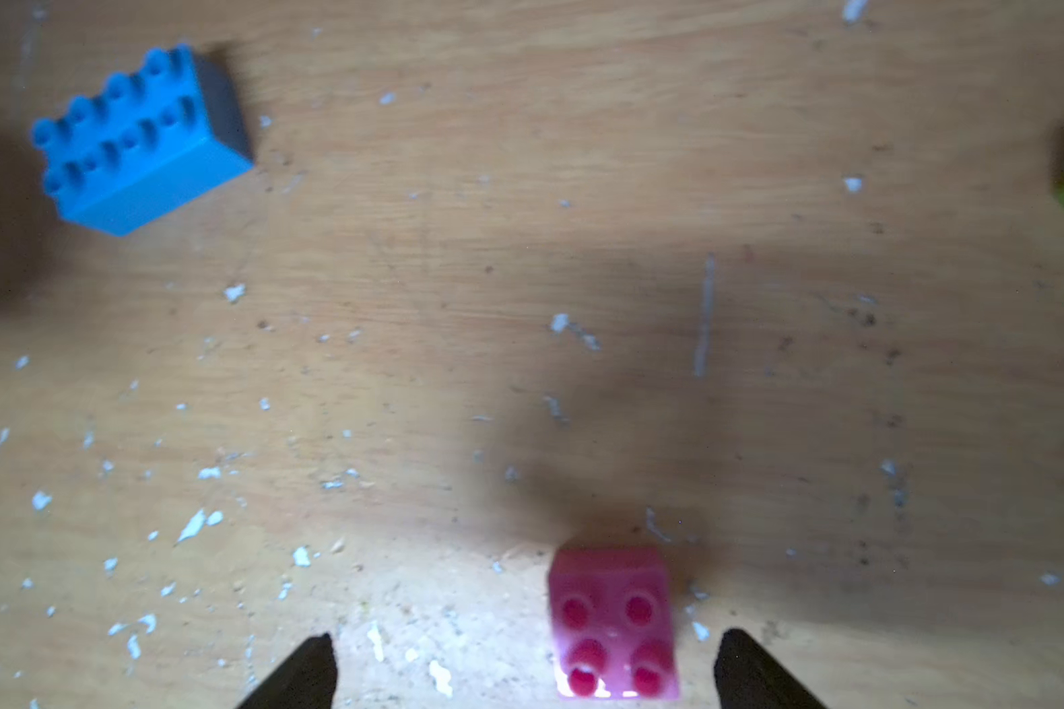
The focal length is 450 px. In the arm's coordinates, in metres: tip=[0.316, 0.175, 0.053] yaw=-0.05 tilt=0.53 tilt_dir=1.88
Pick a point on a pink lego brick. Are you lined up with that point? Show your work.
Pink lego brick: at (611, 610)
Spot straight below the gripper: (543, 580)
Gap right in the image ≈ 0.020 m
Gap up in the image ≈ 0.001 m
Image right, in the arm's axes = (cos(yaw), sin(yaw)) = (cos(-0.05), sin(-0.05)) = (0.999, -0.050)
Image up, in the arm's axes = (-sin(yaw), cos(yaw)) = (0.050, 0.999)
Move = gap right × image right + gap up × image up = 0.020 × (0.999, -0.050) + 0.001 × (0.050, 0.999) = (0.020, 0.000) m
New position = tip + move = (0.316, 0.175) + (0.020, 0.000) = (0.336, 0.175) m
Distance to move = √(0.020² + 0.000²) = 0.02000 m
Lined up (within 0.02 m)? 0.02000 ≥ 0.02, so no
